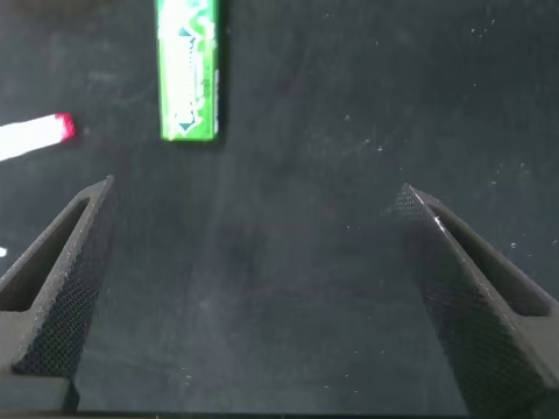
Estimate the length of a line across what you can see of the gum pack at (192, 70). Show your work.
Real span ≈ 3.0 cm
Edge pixels: (158, 70), (219, 70)
Span in the image = 219 - 158 = 61 px
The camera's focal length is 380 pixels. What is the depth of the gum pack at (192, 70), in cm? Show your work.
Depth = focal length * real span / span in the image = 380 * 3.0 / 61 = 18.7 cm
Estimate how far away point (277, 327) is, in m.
0.26
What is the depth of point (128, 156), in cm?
22.2
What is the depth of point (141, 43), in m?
0.20
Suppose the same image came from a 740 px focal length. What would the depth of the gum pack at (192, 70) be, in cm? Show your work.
Depth = focal length * real span / span in the image = 740 * 3.0 / 61 = 36.4 cm
